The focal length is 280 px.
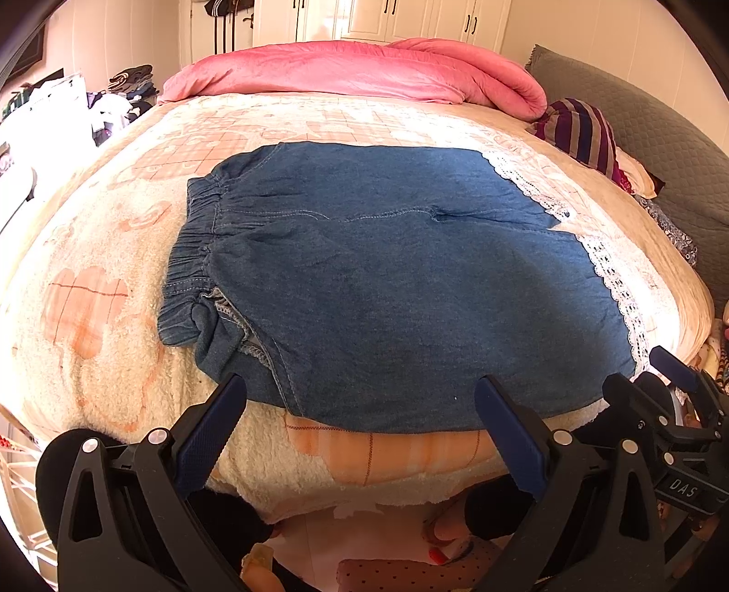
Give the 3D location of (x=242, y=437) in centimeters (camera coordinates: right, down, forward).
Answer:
(-7.5, 8.7, 14.5)

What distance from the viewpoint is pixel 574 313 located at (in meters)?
0.22

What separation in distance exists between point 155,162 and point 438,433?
51.8 centimetres

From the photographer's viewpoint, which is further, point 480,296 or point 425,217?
point 425,217

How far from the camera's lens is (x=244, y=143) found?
1.215 ft

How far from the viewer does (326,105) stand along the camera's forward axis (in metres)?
0.55

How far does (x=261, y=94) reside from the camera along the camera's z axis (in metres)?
0.67

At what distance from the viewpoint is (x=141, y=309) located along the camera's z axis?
171mm

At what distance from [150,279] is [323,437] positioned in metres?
0.19

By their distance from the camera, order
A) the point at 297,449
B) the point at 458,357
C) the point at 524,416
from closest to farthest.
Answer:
the point at 524,416, the point at 297,449, the point at 458,357

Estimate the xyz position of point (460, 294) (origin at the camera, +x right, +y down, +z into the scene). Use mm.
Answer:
(76, -1, 212)

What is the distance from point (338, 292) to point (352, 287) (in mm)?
11

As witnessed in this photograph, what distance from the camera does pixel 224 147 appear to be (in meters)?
0.36

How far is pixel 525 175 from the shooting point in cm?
44.2

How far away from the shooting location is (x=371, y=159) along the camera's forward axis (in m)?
0.33

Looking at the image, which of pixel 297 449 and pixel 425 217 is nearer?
pixel 297 449

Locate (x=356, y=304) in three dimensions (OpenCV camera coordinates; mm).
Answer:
(-6, 5, 190)

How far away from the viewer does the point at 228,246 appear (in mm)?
186

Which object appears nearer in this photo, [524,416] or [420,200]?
[524,416]

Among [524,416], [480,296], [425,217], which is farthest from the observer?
[425,217]

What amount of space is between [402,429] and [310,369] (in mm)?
65

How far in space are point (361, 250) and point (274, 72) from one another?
845mm

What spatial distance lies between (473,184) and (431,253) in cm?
18.9
